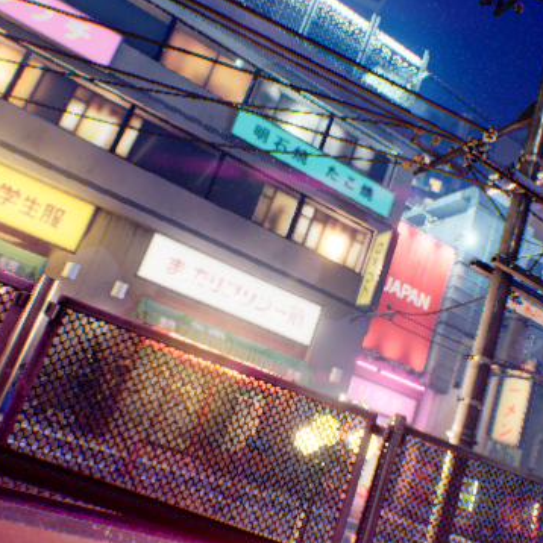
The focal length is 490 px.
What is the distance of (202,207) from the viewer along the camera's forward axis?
45.3 feet

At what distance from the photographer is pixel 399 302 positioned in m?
17.7

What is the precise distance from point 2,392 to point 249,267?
37.9 feet

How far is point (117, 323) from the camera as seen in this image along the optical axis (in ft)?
9.88

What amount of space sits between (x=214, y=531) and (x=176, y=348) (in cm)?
237

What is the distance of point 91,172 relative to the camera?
12820 mm

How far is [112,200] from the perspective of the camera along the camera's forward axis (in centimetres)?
1292

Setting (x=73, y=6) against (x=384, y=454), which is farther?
(x=73, y=6)

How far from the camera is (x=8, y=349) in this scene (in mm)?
2613

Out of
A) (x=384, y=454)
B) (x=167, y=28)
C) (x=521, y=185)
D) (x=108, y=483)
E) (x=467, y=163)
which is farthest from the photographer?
(x=167, y=28)

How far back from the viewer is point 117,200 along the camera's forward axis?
42.5 ft

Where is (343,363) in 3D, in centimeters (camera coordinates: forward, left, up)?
(1481, -224, -285)

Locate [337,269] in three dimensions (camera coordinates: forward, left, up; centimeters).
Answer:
(1513, -208, 5)

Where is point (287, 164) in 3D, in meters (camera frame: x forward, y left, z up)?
(14.82, -0.50, 3.21)

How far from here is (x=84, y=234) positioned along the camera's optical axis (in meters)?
12.7

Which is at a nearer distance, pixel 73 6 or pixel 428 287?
pixel 73 6

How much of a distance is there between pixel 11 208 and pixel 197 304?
5.27 metres

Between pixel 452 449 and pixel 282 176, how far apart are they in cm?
1187

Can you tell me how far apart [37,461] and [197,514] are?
0.90ft

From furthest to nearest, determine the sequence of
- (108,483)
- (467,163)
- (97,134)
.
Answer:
(97,134), (467,163), (108,483)

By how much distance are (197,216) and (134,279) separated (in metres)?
2.48

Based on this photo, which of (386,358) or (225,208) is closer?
(225,208)

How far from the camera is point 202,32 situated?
1453cm
